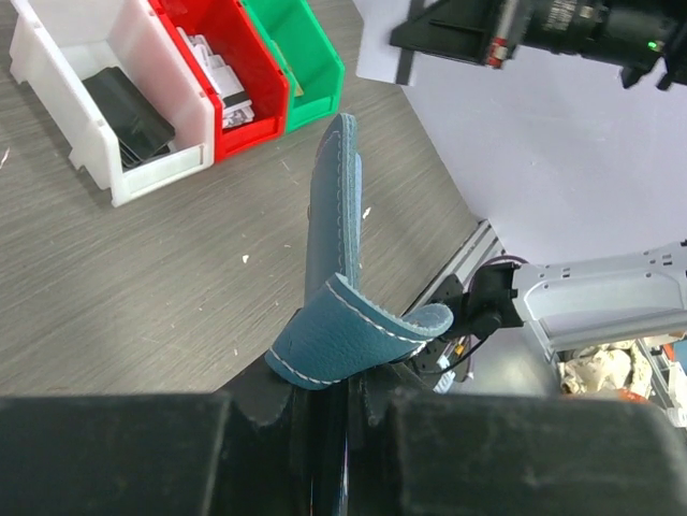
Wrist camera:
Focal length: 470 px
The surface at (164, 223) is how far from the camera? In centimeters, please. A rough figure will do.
47 centimeters

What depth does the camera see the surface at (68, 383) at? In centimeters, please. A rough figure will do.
37 centimeters

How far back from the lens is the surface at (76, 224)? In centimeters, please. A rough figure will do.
41 centimeters

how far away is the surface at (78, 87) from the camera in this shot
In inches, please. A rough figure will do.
15 inches

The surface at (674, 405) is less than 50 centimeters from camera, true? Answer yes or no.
no

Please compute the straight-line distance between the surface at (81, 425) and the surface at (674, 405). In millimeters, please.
1657 millimeters

